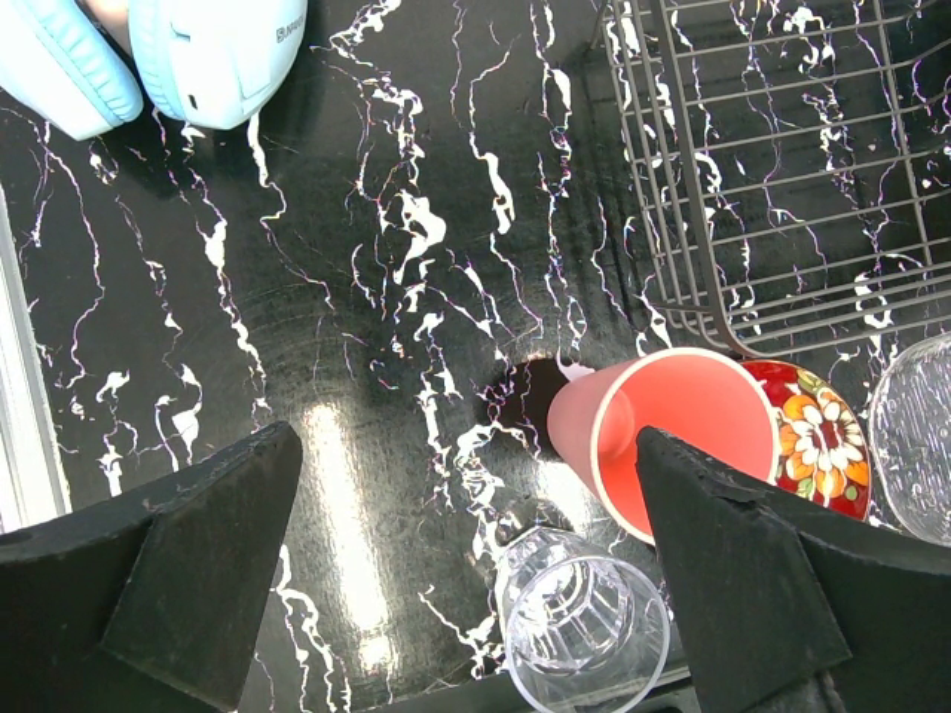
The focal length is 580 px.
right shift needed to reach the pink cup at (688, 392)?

yes

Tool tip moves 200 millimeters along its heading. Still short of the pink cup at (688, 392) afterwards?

no

